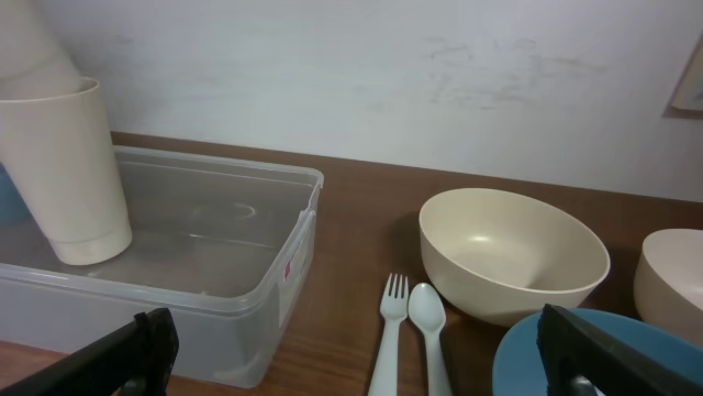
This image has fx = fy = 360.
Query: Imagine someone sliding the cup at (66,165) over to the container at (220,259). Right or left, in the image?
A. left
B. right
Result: B.
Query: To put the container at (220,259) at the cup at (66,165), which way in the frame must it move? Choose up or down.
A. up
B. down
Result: A.
